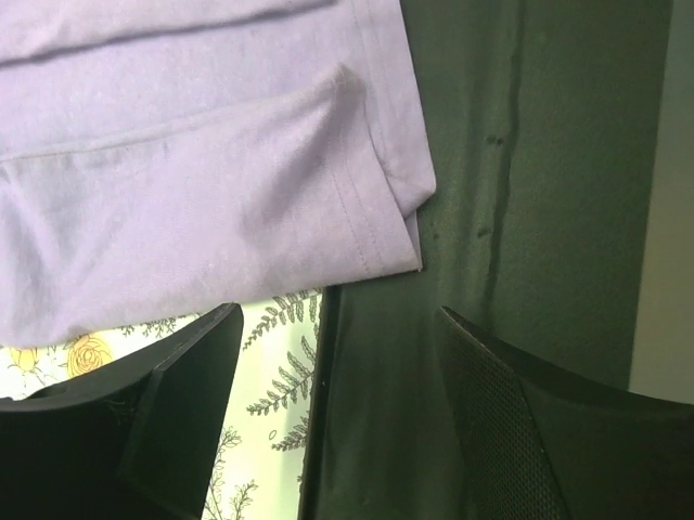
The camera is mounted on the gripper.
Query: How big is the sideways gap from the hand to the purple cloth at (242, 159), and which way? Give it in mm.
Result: 42 left
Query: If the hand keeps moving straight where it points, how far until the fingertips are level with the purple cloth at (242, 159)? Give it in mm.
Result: 76
